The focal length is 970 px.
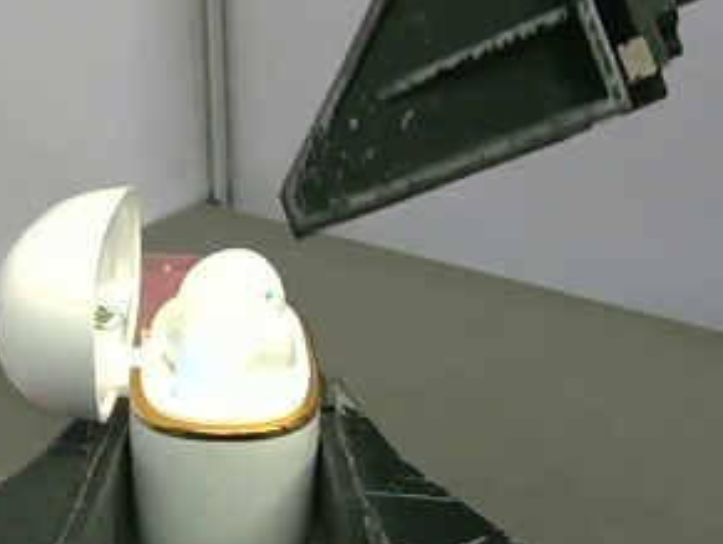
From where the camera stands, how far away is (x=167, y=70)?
3.115 ft

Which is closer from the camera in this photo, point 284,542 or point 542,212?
point 284,542

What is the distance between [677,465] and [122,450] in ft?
1.786

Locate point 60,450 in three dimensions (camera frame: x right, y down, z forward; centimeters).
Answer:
(-3.4, 2.1, 10.8)

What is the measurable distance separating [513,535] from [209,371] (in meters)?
0.464

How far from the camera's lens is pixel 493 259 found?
0.912 meters

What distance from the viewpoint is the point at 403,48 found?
9.02 inches

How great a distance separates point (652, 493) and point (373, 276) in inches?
12.68

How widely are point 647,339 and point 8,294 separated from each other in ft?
2.271

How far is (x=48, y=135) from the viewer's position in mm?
832

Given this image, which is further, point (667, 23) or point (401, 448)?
point (401, 448)

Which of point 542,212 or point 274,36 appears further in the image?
point 274,36

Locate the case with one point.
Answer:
[224,488]

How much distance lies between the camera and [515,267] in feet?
2.965

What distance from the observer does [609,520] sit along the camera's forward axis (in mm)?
555

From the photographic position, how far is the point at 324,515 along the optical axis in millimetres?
109

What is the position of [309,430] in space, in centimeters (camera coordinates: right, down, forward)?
(-0.6, 1.8, 11.0)

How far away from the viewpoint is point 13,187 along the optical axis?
81.0 centimetres

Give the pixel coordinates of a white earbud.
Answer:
(229,319)
